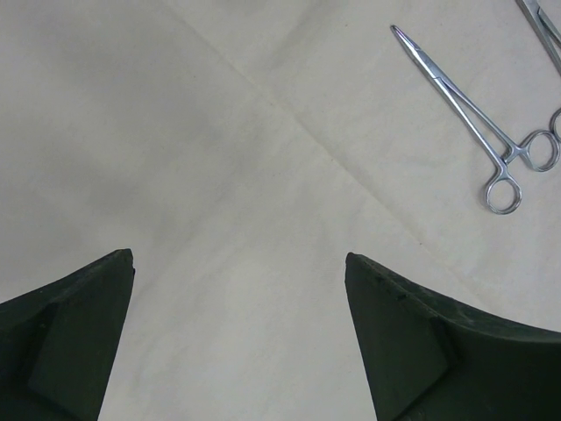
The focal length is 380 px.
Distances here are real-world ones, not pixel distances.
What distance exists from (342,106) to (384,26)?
2.14 inches

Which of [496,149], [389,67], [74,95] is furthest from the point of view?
[496,149]

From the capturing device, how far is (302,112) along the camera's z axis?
249 mm

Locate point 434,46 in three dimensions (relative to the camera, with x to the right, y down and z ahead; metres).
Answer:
(0.099, -0.107, 0.256)

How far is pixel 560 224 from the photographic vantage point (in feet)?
1.04

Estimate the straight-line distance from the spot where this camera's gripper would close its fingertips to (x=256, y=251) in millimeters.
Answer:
121

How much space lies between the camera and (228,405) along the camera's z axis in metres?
0.30

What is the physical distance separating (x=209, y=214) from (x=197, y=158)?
3.9 centimetres

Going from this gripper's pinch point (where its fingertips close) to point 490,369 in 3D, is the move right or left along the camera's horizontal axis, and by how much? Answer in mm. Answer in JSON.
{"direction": "right", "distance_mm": 51}

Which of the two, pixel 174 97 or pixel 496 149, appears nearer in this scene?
pixel 174 97

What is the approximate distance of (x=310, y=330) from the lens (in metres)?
0.30

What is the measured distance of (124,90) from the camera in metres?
0.22

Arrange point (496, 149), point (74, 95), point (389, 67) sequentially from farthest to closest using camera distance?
point (496, 149), point (389, 67), point (74, 95)

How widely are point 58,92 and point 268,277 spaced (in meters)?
0.18

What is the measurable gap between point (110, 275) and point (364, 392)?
27.6cm

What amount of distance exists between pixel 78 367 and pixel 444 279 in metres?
0.28

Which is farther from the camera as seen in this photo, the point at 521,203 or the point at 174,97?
the point at 521,203

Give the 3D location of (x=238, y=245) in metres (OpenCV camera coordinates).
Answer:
(-0.030, 0.024, 0.265)

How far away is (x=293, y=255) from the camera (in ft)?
0.91

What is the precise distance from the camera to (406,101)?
0.26 m

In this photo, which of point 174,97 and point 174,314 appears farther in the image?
point 174,314

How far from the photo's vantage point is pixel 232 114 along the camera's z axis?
24.0cm

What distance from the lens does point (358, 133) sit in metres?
0.26

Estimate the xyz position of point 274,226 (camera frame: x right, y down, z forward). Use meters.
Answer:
(-0.005, 0.011, 0.267)

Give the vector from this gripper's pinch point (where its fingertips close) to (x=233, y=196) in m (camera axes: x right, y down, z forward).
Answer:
(-0.015, -0.029, 0.106)

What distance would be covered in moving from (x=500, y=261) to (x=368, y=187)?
0.13 metres

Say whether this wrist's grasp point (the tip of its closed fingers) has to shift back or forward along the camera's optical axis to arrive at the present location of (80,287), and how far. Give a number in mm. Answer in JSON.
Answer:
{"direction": "back", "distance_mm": 52}
